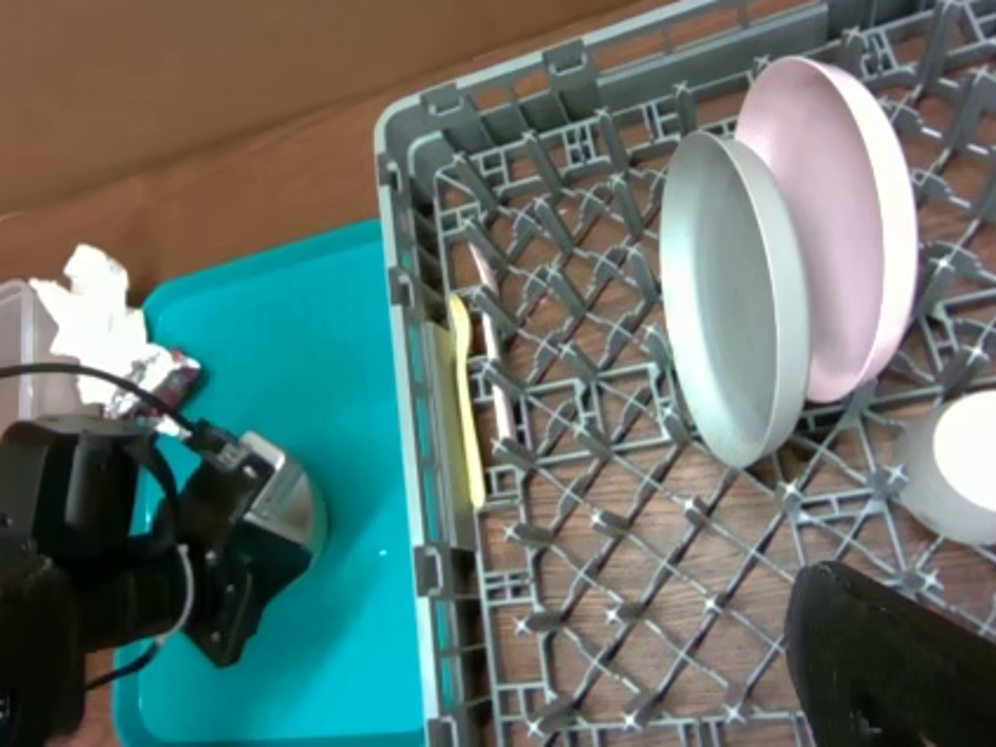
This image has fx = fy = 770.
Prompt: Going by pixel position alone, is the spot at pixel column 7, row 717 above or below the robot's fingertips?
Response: below

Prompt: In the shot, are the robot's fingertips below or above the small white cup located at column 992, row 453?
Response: below

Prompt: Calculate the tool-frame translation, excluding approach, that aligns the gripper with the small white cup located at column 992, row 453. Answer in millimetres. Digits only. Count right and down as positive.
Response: 261, 133

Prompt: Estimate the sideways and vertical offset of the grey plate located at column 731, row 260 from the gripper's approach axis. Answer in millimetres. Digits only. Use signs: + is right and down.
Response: 171, 80

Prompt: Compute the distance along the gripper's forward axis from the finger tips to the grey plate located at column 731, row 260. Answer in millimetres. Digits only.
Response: 341

